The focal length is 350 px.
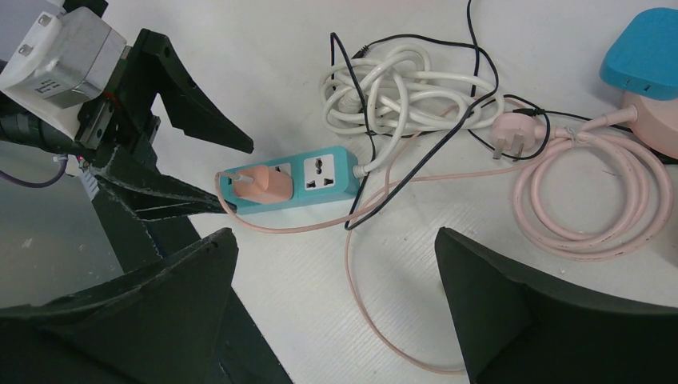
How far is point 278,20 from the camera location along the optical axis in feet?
1.48

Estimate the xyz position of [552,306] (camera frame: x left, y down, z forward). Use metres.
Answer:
(-0.043, 0.023, 0.069)

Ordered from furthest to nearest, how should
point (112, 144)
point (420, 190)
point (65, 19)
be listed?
point (420, 190), point (112, 144), point (65, 19)

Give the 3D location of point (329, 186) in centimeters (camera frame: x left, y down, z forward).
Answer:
(1.0, -0.8, 33.9)

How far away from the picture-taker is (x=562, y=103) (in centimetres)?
30.4

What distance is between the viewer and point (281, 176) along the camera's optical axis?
0.34 metres

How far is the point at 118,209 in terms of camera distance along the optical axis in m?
0.50

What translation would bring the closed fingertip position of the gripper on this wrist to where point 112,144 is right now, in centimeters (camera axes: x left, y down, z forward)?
(14.3, -5.0, 6.7)

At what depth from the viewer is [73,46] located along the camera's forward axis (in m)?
0.16

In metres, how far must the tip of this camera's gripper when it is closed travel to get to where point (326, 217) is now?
0.22

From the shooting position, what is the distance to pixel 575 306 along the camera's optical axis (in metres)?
0.07

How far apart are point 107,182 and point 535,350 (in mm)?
256

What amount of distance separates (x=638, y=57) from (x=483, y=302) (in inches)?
10.16

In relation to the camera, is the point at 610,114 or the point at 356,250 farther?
the point at 356,250

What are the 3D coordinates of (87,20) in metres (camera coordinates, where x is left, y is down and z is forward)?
(0.124, -0.086, 0.167)

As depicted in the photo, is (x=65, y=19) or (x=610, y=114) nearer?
(x=65, y=19)

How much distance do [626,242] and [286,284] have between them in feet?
1.01

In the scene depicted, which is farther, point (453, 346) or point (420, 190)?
point (420, 190)

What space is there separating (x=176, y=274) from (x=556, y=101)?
337 mm

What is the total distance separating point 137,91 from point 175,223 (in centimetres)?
24.9

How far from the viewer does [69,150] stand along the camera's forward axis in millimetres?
234

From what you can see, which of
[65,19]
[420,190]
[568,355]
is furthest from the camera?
[420,190]

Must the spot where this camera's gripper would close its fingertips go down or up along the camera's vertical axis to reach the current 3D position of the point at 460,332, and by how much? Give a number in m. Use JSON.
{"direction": "down", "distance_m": 0.031}

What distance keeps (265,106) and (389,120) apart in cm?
16.8

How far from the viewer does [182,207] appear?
287 mm

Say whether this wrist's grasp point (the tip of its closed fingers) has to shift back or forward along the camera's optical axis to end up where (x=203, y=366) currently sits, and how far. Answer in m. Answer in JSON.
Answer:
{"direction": "back", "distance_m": 0.036}

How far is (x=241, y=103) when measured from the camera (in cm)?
44.9
